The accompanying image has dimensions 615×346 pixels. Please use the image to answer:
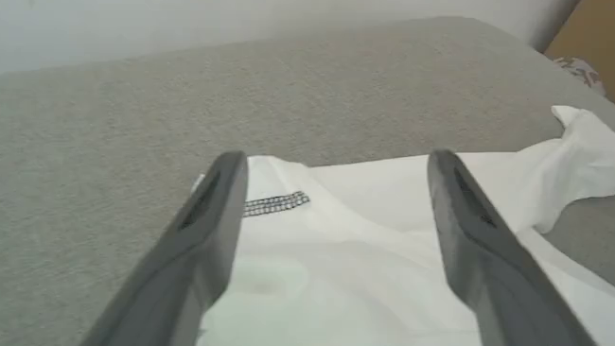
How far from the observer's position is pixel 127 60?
1.155ft

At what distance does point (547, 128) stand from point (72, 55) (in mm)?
466

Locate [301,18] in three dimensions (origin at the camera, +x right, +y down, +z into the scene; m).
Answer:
(-0.009, -0.193, 0.568)

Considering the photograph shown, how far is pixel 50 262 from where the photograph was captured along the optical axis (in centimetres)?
22.4

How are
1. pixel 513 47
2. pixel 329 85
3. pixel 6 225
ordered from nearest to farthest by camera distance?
pixel 6 225 < pixel 329 85 < pixel 513 47

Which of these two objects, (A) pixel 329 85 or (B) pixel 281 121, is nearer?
(B) pixel 281 121

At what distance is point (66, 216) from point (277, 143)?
0.418 feet

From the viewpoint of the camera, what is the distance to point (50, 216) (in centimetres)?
24.1

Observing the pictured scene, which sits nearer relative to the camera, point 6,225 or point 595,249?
point 6,225

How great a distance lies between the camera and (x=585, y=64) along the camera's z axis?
857mm

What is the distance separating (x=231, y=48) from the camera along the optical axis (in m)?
0.39

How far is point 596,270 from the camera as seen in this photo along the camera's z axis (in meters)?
0.31

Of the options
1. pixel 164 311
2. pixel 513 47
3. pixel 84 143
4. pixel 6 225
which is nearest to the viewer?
pixel 164 311

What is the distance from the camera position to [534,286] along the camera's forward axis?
71mm

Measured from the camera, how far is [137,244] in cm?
23.9

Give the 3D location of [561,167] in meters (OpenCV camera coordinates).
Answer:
(0.190, -0.002, 0.334)

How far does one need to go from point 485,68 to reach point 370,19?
0.21m

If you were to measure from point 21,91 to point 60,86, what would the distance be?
0.85 inches

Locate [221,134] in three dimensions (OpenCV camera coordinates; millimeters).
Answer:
(-55, -25, 309)

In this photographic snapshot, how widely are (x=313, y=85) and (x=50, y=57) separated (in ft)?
0.86

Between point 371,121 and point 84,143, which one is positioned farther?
point 371,121

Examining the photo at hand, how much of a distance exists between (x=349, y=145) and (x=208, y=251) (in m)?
0.25

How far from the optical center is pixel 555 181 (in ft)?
1.07
